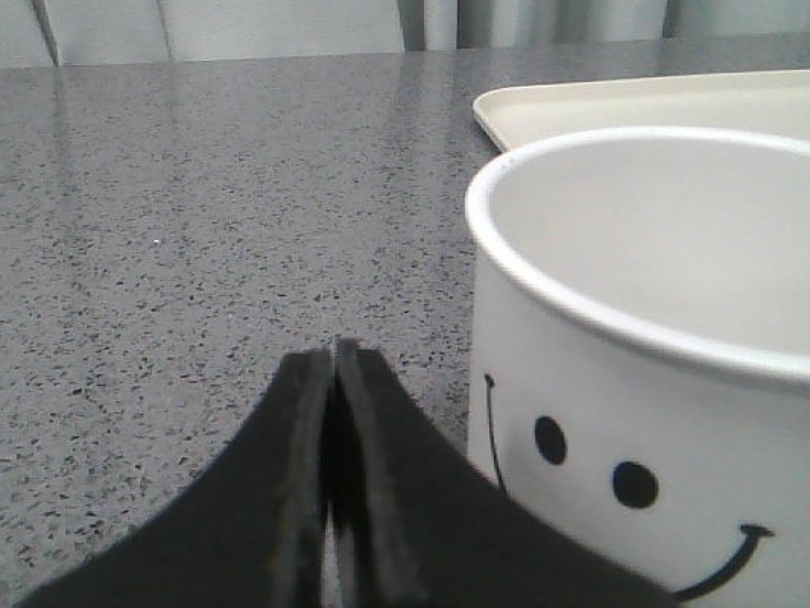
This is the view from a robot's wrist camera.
How far do I need to slide sideways to line up with the mug near 649,400?
A) 5cm right
B) 5cm left
A)
